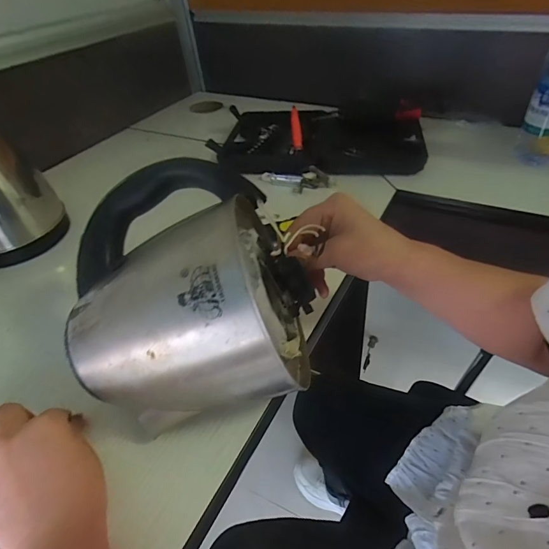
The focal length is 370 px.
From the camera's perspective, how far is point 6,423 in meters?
0.260

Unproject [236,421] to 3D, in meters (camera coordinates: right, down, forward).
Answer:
(-0.030, 0.123, 0.306)

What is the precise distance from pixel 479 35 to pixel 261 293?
0.633m

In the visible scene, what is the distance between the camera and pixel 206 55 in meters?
0.944

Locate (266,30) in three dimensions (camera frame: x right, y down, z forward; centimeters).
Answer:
(-1.0, -50.0, 82.3)

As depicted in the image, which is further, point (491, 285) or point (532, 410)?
point (491, 285)

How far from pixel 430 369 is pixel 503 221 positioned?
0.419m

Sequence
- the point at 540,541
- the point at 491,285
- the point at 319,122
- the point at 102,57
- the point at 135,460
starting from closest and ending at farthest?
1. the point at 540,541
2. the point at 135,460
3. the point at 491,285
4. the point at 319,122
5. the point at 102,57

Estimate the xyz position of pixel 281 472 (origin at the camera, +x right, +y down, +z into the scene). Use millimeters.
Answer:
(22, 528, 955)

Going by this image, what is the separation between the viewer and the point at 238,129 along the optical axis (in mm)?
760

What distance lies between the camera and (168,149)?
775mm

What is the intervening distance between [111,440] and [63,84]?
82.7cm

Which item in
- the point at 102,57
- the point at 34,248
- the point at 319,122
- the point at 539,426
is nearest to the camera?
the point at 539,426

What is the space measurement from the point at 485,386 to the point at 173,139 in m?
0.755

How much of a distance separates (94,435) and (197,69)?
3.018ft

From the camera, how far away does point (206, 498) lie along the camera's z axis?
0.274 meters

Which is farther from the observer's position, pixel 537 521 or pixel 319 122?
pixel 319 122

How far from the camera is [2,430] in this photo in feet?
0.831

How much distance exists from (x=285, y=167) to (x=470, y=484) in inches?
20.29

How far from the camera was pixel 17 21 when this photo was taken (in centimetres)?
81.1

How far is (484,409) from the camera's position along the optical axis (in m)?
0.443

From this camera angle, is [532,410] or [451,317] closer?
[532,410]

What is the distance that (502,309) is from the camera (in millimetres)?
343
